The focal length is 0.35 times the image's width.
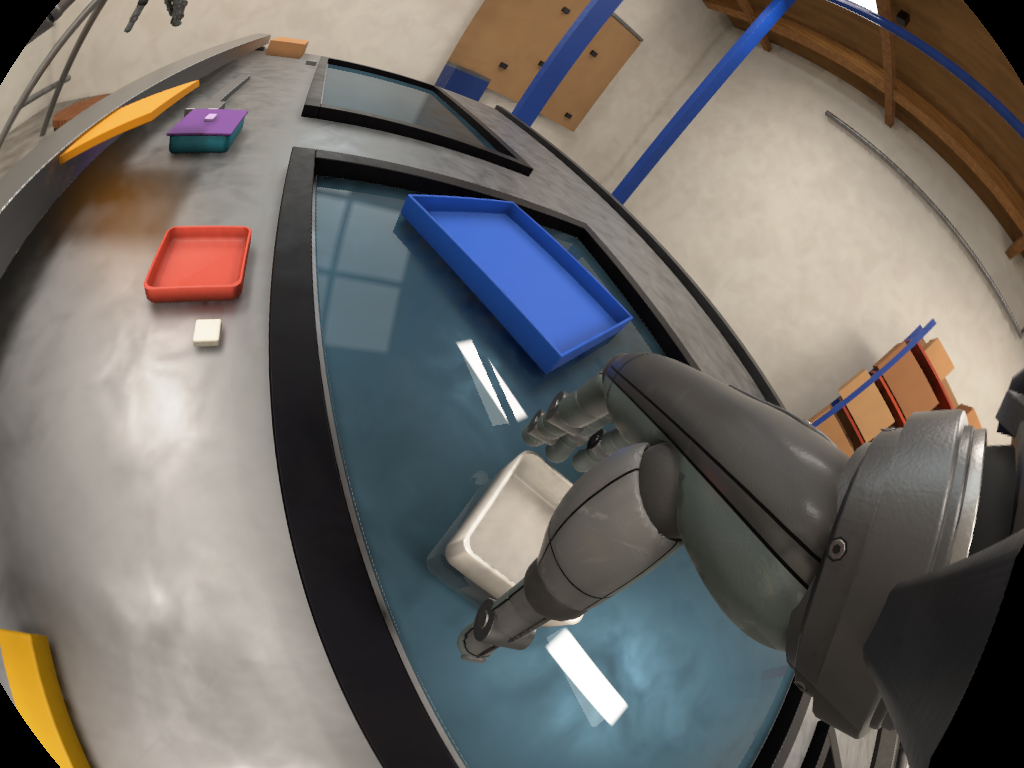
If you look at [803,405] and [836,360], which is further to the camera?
[803,405]

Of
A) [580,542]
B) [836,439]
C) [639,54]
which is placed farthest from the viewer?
[639,54]

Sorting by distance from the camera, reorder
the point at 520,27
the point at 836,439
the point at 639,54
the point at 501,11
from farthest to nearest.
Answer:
the point at 639,54 > the point at 520,27 > the point at 501,11 > the point at 836,439

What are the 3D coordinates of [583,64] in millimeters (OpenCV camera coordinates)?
(1044, -4666, 3670)

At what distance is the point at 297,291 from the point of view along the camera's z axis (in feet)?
0.75

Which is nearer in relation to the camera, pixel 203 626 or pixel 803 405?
pixel 203 626

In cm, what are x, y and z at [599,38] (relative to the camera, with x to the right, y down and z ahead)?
(125.5, -495.7, 330.2)

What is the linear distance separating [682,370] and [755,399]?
25mm

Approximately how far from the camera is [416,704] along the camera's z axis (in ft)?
0.39

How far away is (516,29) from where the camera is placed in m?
2.98

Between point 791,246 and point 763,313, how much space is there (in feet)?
3.52

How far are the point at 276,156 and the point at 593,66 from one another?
5.74 m

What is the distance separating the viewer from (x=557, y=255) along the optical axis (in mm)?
534

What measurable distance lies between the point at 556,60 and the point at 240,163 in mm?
3172

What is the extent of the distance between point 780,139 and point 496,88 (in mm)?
4225

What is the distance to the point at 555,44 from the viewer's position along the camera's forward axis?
3.29 meters

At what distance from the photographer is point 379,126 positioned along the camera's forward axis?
1.916 feet

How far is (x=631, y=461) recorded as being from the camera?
8.6 cm

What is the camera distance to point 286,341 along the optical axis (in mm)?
202

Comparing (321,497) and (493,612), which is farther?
(321,497)

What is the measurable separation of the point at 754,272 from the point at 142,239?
18.592 feet

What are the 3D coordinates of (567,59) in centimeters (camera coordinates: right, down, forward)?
(48.1, -281.3, 216.7)

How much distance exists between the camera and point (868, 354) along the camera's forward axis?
2.90 metres
